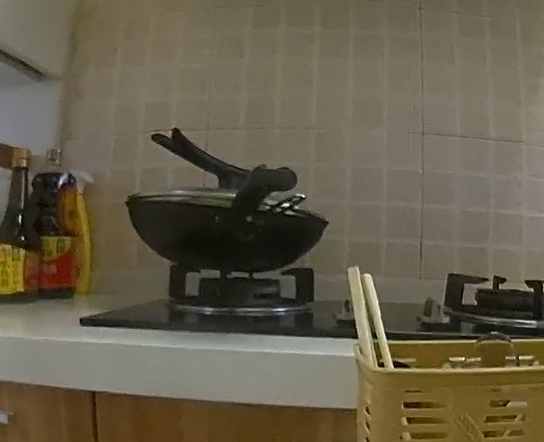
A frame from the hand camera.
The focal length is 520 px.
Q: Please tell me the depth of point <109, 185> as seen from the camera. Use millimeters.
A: Roughly 1105 millimeters from the viewpoint.
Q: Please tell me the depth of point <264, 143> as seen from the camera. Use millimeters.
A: Roughly 1068 millimeters from the viewpoint.
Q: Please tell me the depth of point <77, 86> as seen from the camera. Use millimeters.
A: Roughly 1137 millimeters from the viewpoint.
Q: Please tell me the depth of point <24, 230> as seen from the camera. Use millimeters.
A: Roughly 838 millimeters from the viewpoint.
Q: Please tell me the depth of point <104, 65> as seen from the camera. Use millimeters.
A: Roughly 1132 millimeters from the viewpoint.
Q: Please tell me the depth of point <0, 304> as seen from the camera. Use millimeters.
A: Roughly 793 millimeters from the viewpoint.
